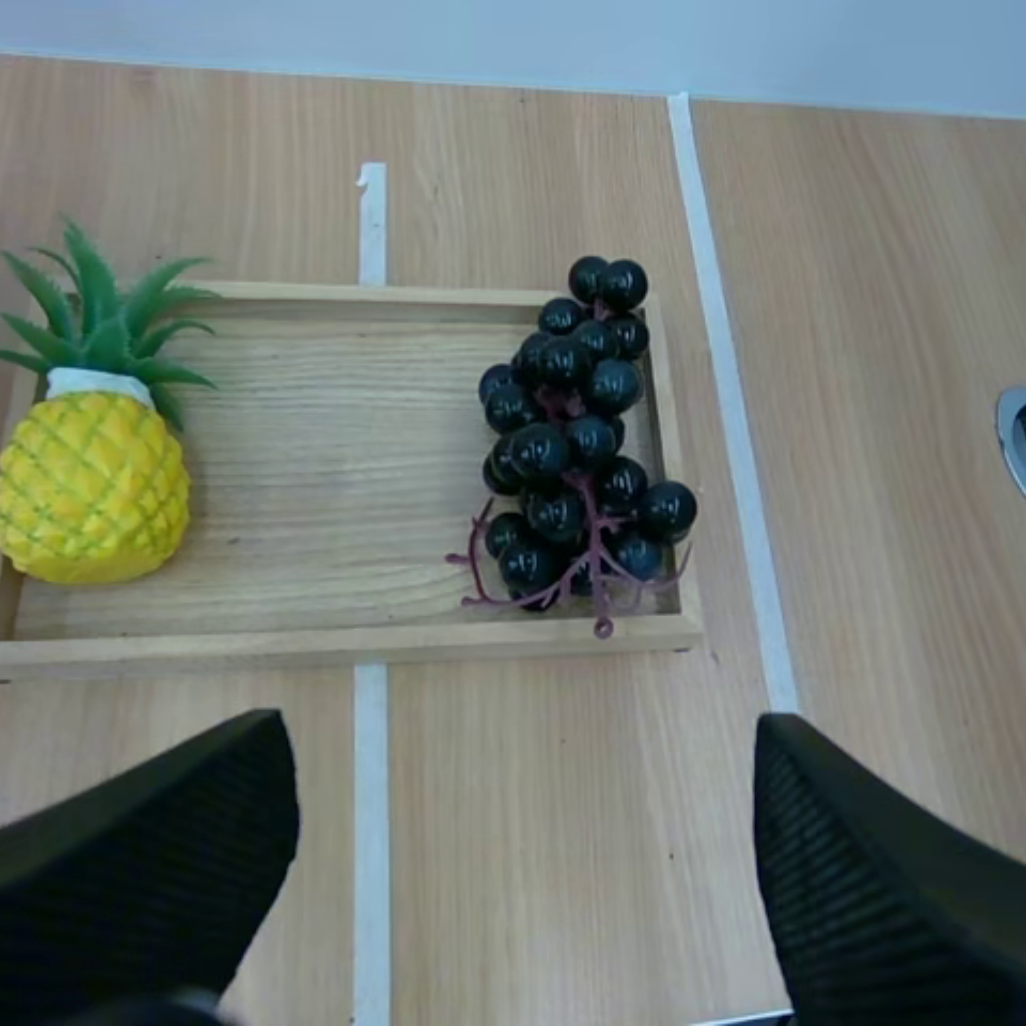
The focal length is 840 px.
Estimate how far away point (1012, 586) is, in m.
0.384
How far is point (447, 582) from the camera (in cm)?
33.3
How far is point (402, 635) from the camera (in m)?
0.309
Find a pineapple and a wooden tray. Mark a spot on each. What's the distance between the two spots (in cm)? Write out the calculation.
Pineapple: at (90, 486), depth ≈ 26.6 cm
Wooden tray: at (338, 447), depth ≈ 34.6 cm
Offset in the image plane ≈ 5.7 cm
Depth offset = 34.6 − 26.6 = 8.0 cm
Straight-line distance = √(offset in the image plane² + depth offset²) = √(5.7² + 8.0²) = 9.8 cm
